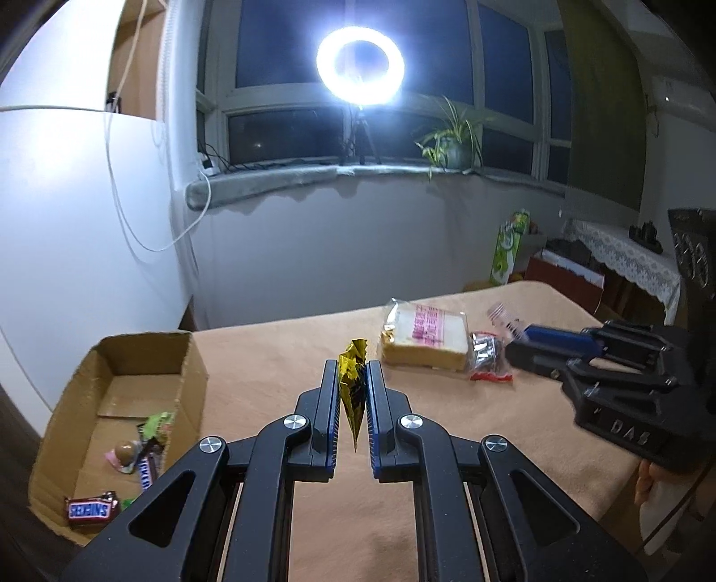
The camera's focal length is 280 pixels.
Estimate the distance between the camera and the yellow foil candy at (352,381). Report lengths in inches. Return JSON.
Answer: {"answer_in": 4.0}
What is the depth value of the cardboard box at (188,358) (inches)? Return JSON.
Answer: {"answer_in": 9.5}
If I'm looking through this camera, how far away is the spot at pixel (554,344) (inches)? Return JSON.
Answer: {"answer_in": 5.6}
Which of these two is further from the camera: the spot at pixel (319,91), the spot at pixel (521,186)? Return JSON.
Answer: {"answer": "spot at pixel (319,91)"}
